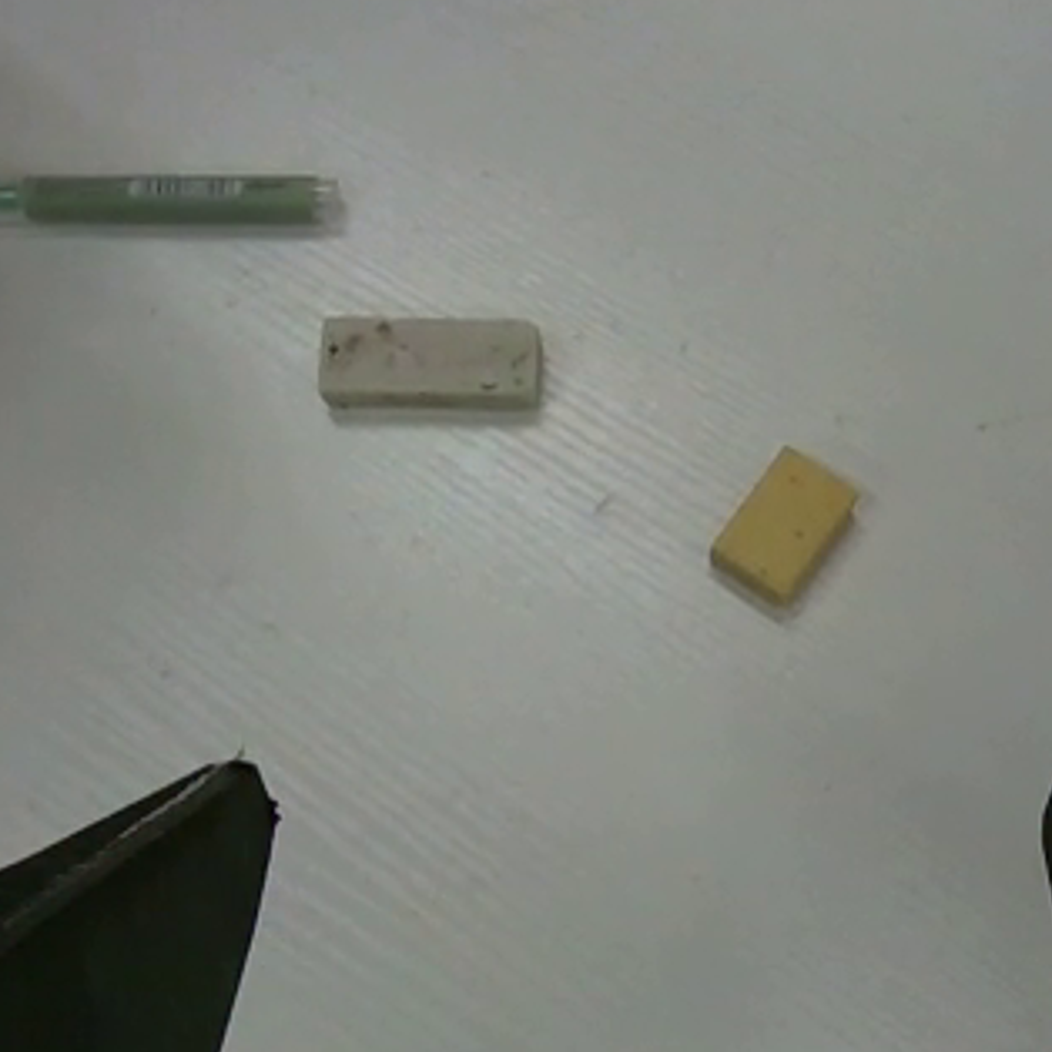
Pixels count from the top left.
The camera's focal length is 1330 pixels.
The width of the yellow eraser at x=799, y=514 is 0.022 m.
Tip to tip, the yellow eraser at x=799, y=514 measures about 0.034 m.
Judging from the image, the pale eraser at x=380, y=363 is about 0.054 m long.
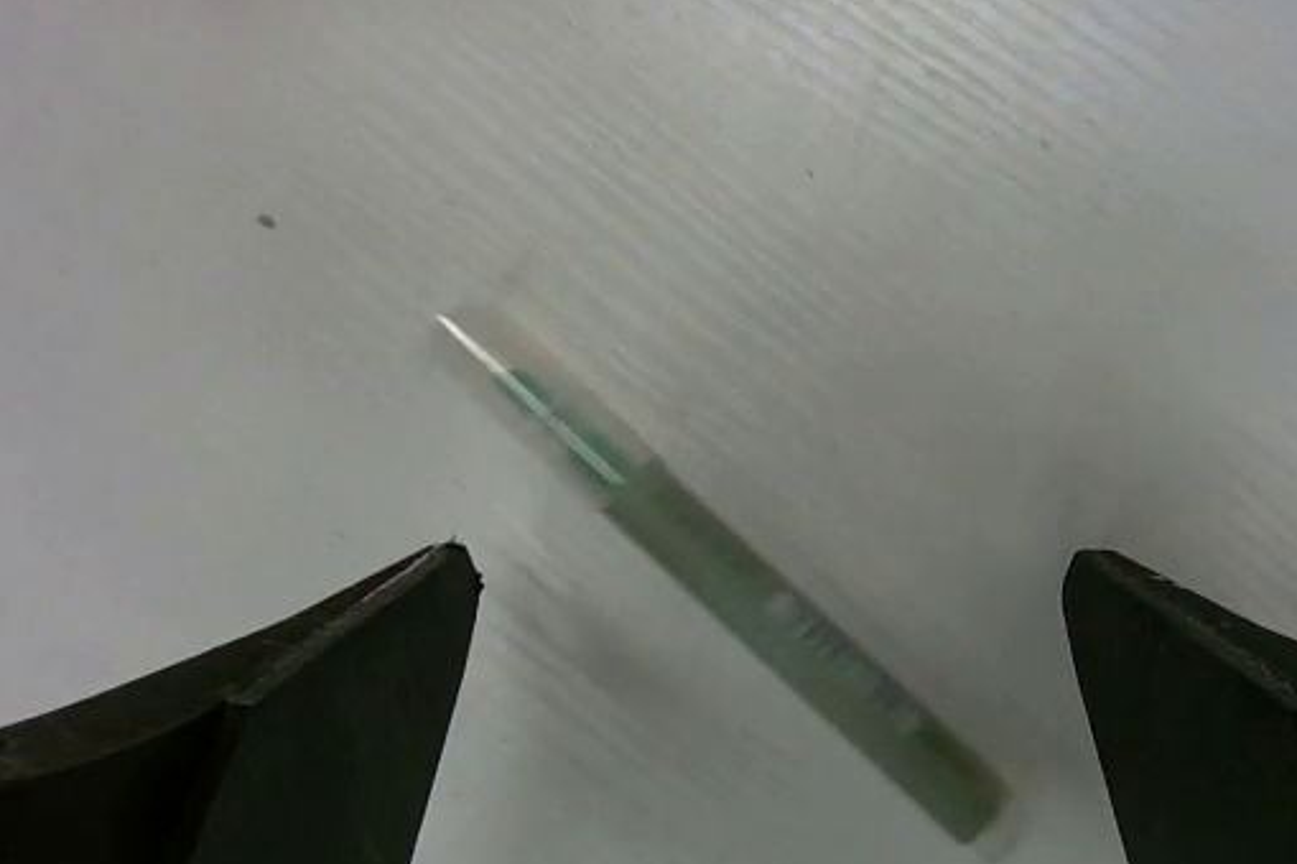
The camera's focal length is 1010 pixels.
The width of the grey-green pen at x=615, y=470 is 0.013 m.
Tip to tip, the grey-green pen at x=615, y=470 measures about 0.115 m.
